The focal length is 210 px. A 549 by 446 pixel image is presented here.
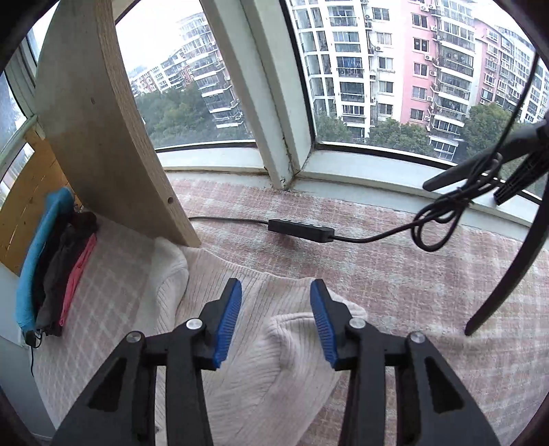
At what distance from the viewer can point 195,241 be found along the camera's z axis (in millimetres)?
218

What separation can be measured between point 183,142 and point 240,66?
0.273 metres

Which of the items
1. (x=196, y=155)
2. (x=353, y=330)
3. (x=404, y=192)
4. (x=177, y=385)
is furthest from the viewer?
(x=196, y=155)

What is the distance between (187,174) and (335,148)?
218 millimetres

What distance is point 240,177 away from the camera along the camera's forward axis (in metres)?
0.260

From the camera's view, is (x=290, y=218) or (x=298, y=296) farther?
(x=290, y=218)

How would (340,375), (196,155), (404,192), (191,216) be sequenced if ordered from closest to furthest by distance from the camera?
(340,375), (404,192), (191,216), (196,155)

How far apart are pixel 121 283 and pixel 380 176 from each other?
0.341m

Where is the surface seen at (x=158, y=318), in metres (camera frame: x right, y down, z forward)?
(-0.112, 0.087, 0.164)

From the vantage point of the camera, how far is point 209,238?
0.716 feet

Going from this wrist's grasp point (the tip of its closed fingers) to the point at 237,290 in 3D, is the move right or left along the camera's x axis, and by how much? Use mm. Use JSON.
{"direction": "left", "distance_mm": 23}

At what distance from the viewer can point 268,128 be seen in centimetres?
17.6

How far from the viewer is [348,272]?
6.50 inches

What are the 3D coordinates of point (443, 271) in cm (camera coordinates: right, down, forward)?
(14.9, 4.0, 14.0)

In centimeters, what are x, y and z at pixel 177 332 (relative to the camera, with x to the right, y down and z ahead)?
(-3.9, 4.2, 7.0)

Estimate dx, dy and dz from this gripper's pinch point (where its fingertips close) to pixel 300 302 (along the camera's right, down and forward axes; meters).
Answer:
(0.019, 0.024, 0.031)

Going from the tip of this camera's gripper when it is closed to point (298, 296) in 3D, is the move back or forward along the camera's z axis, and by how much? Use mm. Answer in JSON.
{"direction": "forward", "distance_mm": 33}

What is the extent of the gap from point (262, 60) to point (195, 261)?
20.9 cm

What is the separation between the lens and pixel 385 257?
16.3 centimetres

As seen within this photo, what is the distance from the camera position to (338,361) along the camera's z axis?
0.063 metres

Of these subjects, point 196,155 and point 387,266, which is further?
point 196,155

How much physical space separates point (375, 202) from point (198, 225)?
0.195 metres

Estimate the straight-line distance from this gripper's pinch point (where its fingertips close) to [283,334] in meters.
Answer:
0.050

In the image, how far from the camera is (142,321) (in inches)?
6.93

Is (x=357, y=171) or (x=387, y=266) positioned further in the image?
(x=357, y=171)

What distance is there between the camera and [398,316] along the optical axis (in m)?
0.134

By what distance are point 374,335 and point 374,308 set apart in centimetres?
8.7
